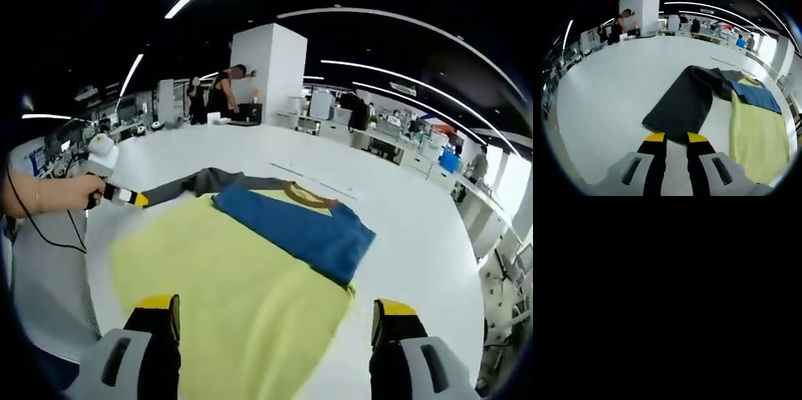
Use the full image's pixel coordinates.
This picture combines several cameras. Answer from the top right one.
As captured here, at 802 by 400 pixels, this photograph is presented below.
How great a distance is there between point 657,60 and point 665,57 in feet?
0.138

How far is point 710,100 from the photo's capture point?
0.562 ft

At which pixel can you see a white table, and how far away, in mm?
(602, 102), 153 mm

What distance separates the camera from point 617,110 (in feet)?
0.474

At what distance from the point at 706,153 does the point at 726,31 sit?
6.146 m

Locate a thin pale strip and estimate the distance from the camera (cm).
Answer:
[724, 61], 36.4 cm

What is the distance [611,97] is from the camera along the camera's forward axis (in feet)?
0.542

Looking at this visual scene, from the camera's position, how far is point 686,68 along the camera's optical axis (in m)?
0.250

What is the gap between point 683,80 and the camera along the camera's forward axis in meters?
0.217

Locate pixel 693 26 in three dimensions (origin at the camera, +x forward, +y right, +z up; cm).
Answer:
(160.0, 46.2, 176.3)

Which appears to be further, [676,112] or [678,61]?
[678,61]

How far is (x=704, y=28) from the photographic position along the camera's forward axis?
2.582 meters

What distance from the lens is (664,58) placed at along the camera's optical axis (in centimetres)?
32.0

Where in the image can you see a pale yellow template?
(757, 134)

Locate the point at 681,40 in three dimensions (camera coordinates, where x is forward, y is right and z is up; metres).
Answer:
(0.647, 0.051, 0.494)

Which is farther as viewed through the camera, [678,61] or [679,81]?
[678,61]

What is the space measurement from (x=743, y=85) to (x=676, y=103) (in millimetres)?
240

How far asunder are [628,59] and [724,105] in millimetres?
394

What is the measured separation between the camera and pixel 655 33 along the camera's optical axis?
6.785 ft

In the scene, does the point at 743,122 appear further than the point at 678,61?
No
